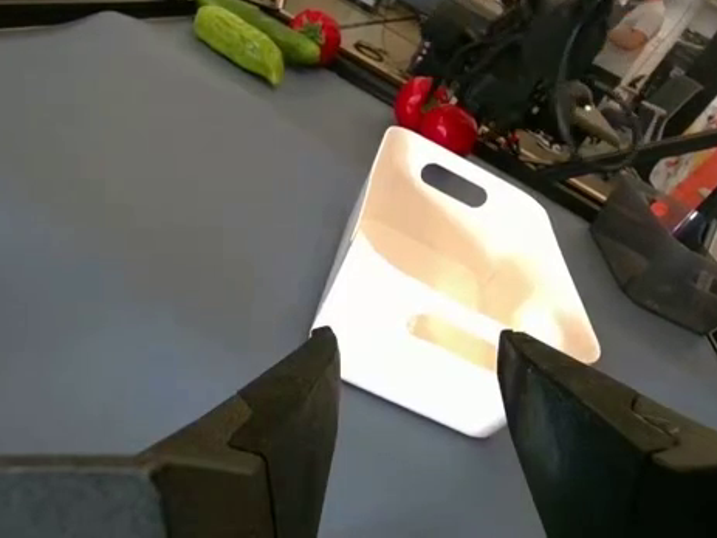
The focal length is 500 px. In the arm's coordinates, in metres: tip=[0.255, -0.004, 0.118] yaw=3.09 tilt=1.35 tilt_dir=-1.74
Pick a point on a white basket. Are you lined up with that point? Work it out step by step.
White basket: pixel (449, 275)
Going straight down, the gripper lands: below the picture
Offset right in the picture ≈ 0.113 m
Offset up in the picture ≈ 0.242 m
Picture right, in the arm's axes = (cos(yaw), sin(yaw)) = (cos(3.09), sin(3.09)) = (-0.999, 0.052)
Picture up, in the arm's axes = (-sin(yaw), cos(yaw)) = (-0.052, -0.999)
Move = offset right × picture right + offset up × picture up = 0.113 × (-0.999, 0.052) + 0.242 × (-0.052, -0.999) = (-0.125, -0.236) m
Goal = tip + move = (0.255, -0.004) + (-0.125, -0.236) = (0.130, -0.240) m
Length of the move = √((-0.125)² + (-0.236)²) = 0.267 m
Lined up (within 0.02 m)? 0.267 ≥ 0.02, so no
